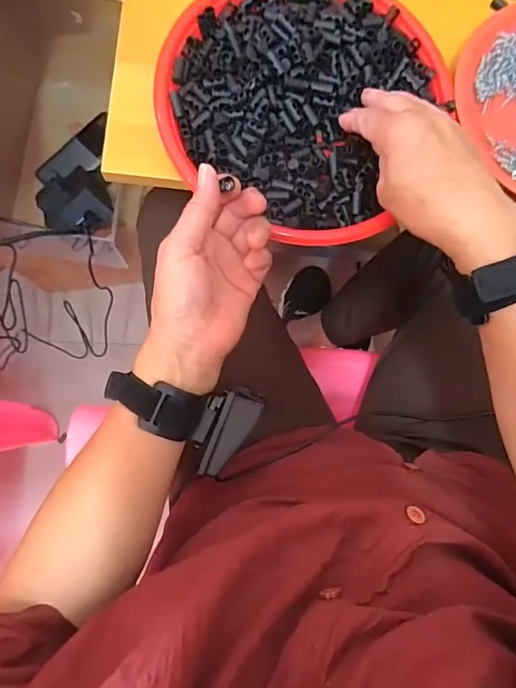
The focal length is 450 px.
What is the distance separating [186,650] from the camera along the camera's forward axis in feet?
0.64

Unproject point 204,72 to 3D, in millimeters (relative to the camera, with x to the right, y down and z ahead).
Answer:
(-43, -219, 383)

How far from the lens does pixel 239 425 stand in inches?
12.61

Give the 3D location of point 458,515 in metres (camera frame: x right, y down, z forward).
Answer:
(0.146, 0.125, 0.314)

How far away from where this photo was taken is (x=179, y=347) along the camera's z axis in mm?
297

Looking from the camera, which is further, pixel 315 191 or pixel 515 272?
pixel 315 191

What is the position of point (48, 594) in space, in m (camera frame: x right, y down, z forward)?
(-0.133, 0.160, 0.281)

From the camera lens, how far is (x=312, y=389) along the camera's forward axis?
19.84 inches

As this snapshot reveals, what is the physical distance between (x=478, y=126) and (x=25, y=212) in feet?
1.91

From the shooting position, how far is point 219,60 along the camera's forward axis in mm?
385

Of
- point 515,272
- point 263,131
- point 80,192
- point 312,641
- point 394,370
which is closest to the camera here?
point 312,641

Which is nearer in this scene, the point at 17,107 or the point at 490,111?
the point at 490,111

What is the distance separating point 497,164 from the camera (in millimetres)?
392

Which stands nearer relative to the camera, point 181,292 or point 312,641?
point 312,641

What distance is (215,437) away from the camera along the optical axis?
32.1cm

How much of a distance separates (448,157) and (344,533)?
0.801 ft

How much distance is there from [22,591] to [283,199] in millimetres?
332

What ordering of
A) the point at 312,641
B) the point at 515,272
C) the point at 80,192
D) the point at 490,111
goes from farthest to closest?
the point at 80,192 > the point at 490,111 > the point at 515,272 > the point at 312,641

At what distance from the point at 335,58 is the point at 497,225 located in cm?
21.2

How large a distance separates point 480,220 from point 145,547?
303mm

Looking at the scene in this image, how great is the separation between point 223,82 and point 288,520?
34.2cm

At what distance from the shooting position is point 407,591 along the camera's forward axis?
0.26 metres

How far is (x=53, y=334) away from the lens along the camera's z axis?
864 millimetres
